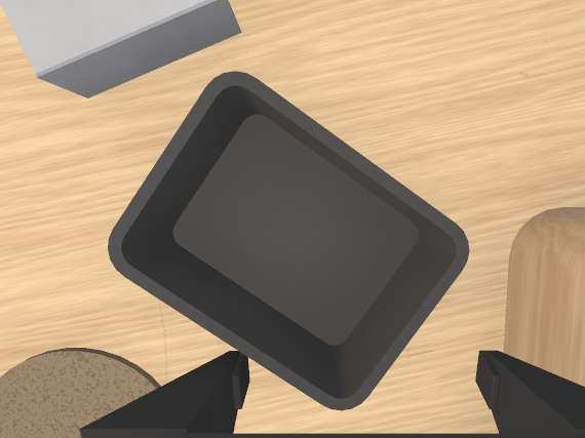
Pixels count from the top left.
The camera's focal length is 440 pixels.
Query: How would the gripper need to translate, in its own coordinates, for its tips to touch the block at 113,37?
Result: left 8.2 cm, up 10.8 cm, forward 2.4 cm
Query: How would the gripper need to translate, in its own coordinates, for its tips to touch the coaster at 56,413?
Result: left 12.9 cm, down 4.0 cm, forward 2.1 cm
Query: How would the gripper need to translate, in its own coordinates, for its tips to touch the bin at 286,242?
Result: left 3.0 cm, up 3.1 cm, forward 4.2 cm
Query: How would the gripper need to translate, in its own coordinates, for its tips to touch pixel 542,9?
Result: right 7.4 cm, up 12.2 cm, forward 7.0 cm
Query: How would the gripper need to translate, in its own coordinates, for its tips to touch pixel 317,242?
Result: left 1.7 cm, up 3.1 cm, forward 4.3 cm
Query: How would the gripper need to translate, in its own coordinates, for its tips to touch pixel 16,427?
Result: left 14.7 cm, down 4.6 cm, forward 1.9 cm
